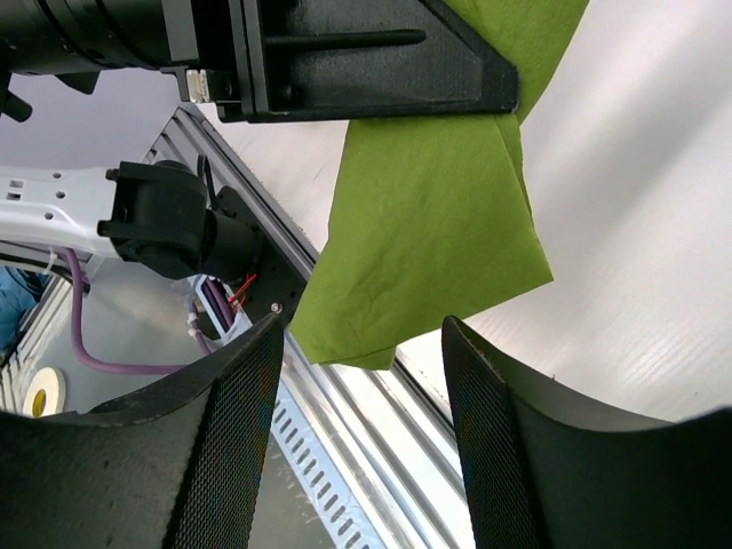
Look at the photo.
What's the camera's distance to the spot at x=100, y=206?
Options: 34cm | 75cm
34cm
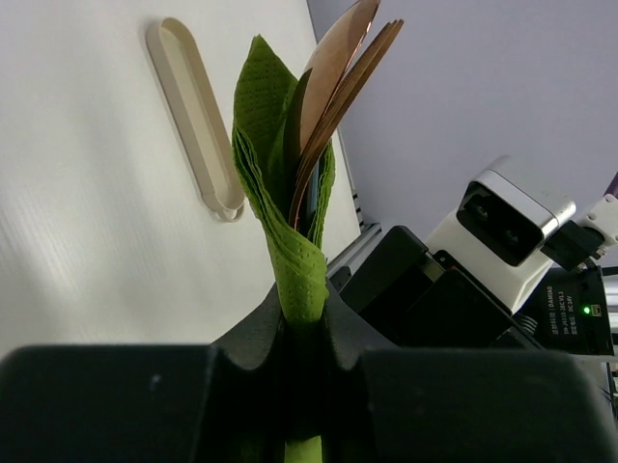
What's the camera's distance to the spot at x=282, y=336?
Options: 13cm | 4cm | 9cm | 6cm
9cm
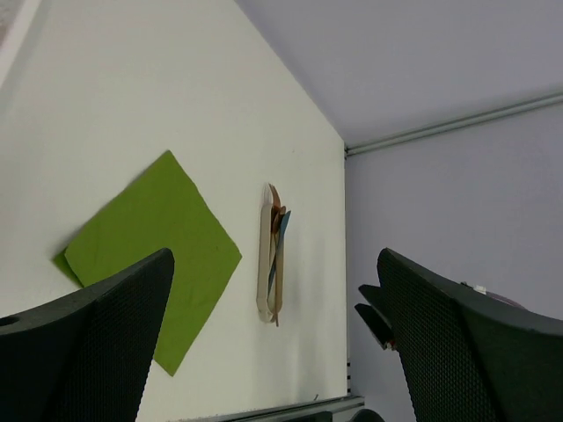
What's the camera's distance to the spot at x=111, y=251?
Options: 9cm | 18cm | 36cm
36cm
